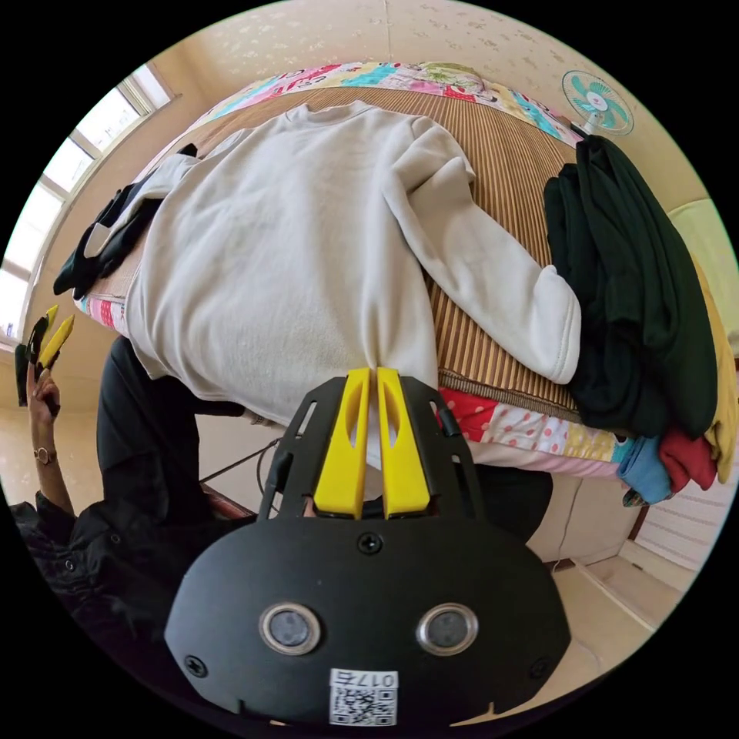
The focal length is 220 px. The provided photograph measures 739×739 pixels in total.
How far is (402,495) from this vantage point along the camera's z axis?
62mm

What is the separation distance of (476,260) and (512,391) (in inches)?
5.78

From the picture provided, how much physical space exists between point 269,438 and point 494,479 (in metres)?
0.942

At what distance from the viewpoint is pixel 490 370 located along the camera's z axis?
0.203 meters

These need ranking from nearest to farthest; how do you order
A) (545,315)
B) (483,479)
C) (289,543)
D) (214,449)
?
(289,543)
(545,315)
(483,479)
(214,449)

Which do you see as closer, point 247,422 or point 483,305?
point 483,305

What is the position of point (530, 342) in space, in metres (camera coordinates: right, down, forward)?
(0.173, -0.035, 0.190)

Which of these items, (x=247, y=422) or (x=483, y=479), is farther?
(x=247, y=422)

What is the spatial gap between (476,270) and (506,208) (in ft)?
0.496

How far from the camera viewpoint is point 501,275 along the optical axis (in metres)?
0.201

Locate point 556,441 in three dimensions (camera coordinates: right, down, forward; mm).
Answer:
(237, 82, 202)

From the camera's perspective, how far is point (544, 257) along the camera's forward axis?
0.210m

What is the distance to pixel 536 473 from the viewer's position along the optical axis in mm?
232

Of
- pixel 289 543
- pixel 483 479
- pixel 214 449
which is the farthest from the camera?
pixel 214 449

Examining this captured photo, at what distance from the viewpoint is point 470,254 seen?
0.655 feet

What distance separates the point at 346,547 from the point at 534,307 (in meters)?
0.266

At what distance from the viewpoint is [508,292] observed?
198mm

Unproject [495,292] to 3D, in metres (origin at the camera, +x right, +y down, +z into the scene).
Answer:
(0.139, -0.089, 0.200)

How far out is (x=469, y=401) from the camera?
208mm

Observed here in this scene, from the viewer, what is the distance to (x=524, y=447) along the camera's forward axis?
0.213 meters

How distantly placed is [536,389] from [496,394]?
0.178 ft

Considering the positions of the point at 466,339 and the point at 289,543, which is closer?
the point at 289,543

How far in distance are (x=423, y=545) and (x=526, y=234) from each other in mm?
358
